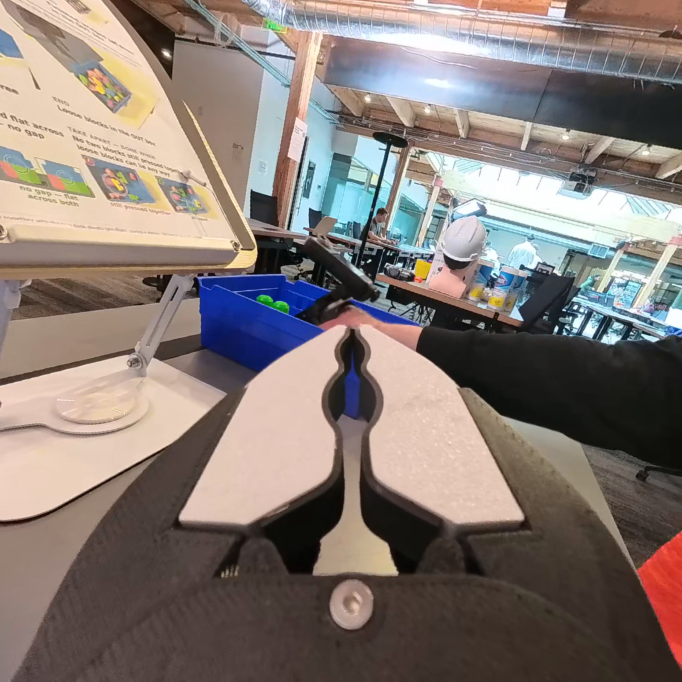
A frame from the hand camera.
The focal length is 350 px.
**Question:** Tell which is farther away: the grey table at (x=46, y=346) or the white tilted stand at (x=69, y=402).
**Answer:** The grey table

**Question:** Estimate the real-world distance between the spot at pixel (x=501, y=540) and the spot at pixel (x=224, y=368).
**Answer:** Approx. 47.2 cm

**Question:** Distance of the spot at pixel (x=79, y=21) relative to the instruction sheet at (x=46, y=95)?
**Answer:** Approx. 13.0 cm

